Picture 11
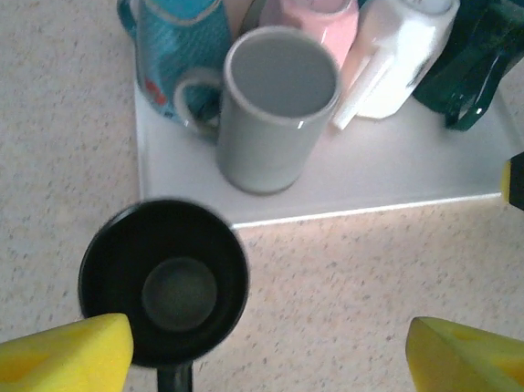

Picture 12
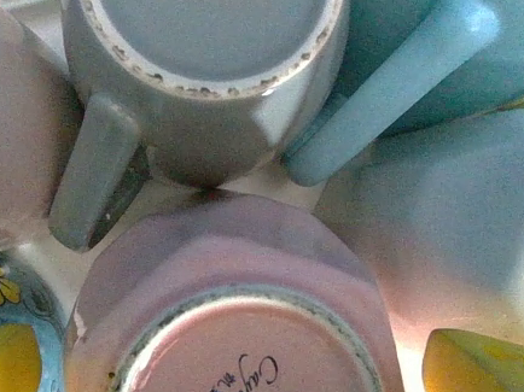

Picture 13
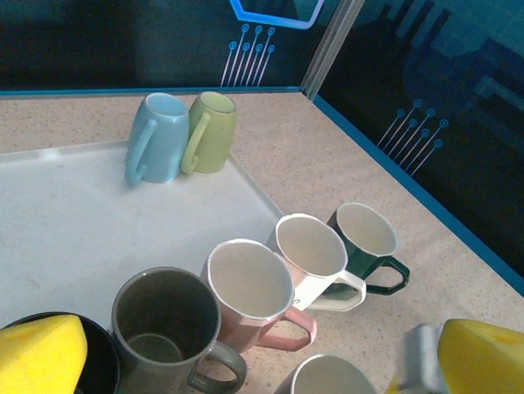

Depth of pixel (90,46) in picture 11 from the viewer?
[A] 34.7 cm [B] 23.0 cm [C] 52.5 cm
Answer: A
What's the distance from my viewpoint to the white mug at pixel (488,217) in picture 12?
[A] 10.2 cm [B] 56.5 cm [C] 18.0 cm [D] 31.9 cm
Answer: A
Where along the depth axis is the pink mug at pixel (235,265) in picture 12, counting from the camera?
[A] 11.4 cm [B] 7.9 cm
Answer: B
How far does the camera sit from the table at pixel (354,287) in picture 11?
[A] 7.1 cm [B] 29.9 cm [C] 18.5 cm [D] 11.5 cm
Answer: B
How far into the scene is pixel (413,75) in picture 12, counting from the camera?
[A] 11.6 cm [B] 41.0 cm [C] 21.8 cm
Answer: A
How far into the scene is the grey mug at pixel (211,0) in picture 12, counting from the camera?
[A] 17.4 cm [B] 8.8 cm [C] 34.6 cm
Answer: B
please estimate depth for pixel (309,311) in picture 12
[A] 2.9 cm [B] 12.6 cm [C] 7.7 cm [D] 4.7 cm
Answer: C
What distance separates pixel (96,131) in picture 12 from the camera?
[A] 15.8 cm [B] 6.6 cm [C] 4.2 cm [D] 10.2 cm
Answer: D
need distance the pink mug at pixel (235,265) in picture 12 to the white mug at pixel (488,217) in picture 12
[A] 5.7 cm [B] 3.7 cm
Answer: A
